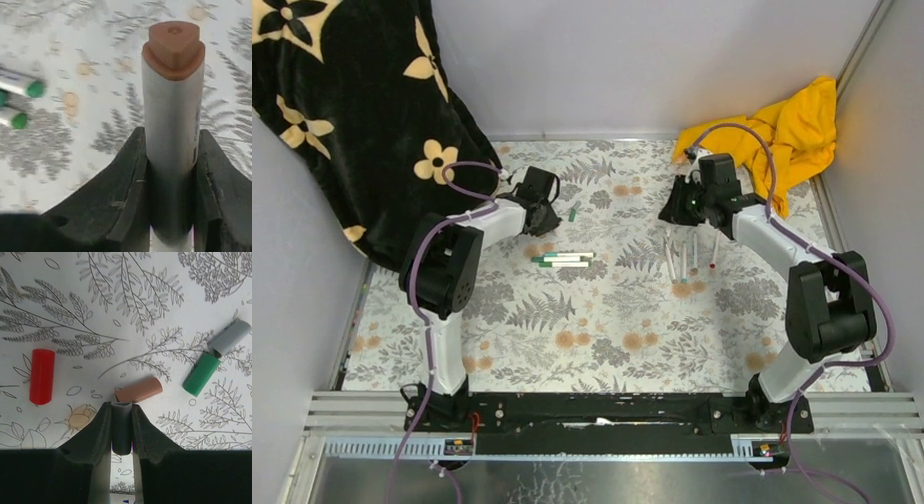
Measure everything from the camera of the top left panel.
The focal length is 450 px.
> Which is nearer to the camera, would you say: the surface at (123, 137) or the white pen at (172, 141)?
white pen at (172, 141)
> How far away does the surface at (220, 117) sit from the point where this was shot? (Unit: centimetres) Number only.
25.9
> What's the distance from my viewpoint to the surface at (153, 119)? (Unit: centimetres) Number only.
10.6
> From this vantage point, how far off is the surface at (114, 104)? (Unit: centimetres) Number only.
29.5
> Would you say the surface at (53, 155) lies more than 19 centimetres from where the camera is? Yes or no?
Yes.
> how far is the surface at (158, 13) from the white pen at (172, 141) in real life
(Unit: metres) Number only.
0.174
